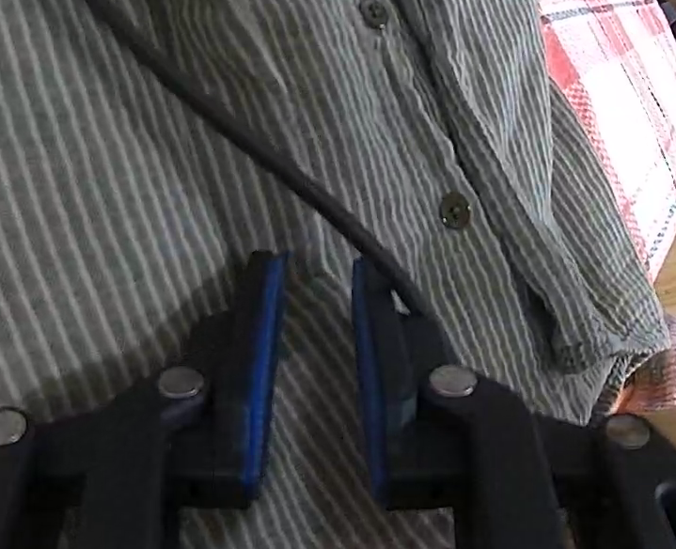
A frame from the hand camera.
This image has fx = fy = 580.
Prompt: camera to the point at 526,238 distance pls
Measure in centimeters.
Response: Looks like 18.1 cm.

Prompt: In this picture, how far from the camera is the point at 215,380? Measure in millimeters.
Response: About 86 mm.

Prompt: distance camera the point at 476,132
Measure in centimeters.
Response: The camera is 17.5 cm from the point at 476,132.

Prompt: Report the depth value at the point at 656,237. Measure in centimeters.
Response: About 34.4 cm from the camera.

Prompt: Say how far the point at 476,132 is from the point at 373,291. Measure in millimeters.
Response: They're about 87 mm apart.

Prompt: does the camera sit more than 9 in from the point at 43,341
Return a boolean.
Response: false

